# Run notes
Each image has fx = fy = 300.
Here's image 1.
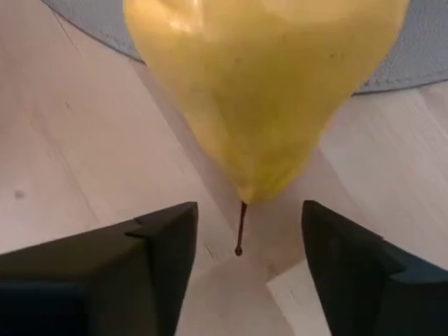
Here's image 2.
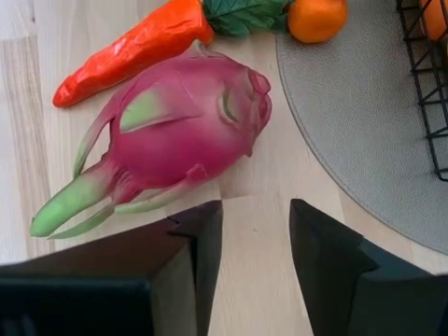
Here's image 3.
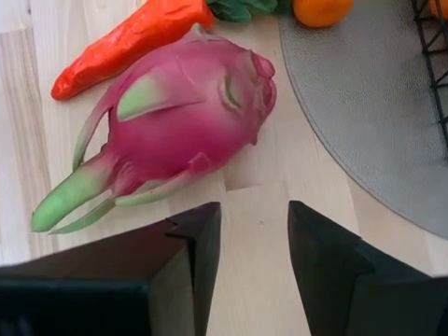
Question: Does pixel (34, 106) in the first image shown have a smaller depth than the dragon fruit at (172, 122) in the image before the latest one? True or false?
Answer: true

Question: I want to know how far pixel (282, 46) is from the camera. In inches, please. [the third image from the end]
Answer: 3.0in

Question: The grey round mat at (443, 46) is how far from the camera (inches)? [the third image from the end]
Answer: 4.7in

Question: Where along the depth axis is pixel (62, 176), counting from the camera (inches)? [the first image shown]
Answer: 5.0in

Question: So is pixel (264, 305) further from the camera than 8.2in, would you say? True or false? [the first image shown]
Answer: false

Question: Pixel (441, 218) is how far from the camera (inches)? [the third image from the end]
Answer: 4.5in

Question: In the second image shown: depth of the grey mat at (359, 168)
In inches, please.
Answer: 9.6in

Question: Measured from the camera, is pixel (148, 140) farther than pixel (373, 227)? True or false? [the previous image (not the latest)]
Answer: false

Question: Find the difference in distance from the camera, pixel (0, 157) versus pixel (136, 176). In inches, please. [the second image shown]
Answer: 2.8in

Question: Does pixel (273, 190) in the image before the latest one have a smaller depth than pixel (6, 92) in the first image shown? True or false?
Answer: false

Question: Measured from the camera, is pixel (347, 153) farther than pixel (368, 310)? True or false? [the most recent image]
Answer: true

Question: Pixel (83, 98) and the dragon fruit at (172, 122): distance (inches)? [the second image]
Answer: 5.2in

